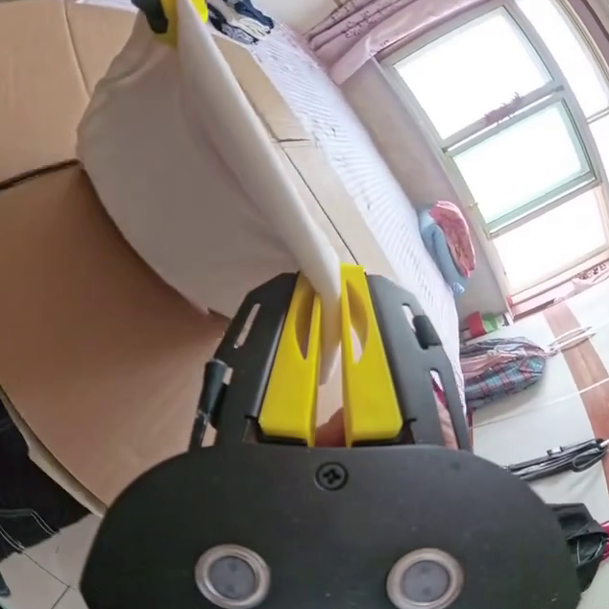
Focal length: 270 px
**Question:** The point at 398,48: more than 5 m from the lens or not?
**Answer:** no

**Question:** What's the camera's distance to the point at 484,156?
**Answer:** Close to 2.83 m.

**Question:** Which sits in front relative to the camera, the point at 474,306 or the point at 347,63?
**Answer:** The nearer one is the point at 347,63.

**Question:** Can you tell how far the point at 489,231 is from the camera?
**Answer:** Estimated at 3.22 m.

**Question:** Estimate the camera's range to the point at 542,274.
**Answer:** Maybe 3.13 m.

